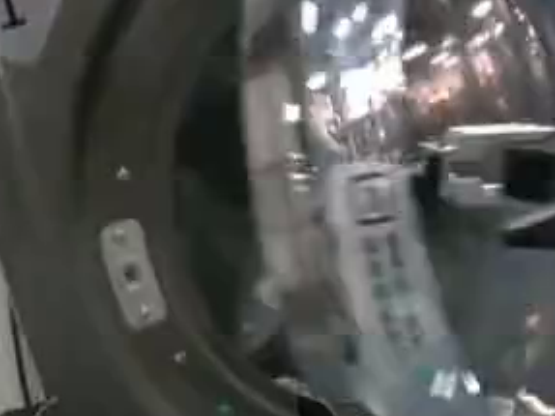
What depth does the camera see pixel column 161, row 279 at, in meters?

0.509 meters

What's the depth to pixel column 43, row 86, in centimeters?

46.7 centimeters

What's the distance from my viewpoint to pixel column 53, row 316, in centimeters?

47.1 centimeters

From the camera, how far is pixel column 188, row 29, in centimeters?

51.7 centimeters

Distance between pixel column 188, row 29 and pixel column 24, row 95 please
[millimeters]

141 millimeters

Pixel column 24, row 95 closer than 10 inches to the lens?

no

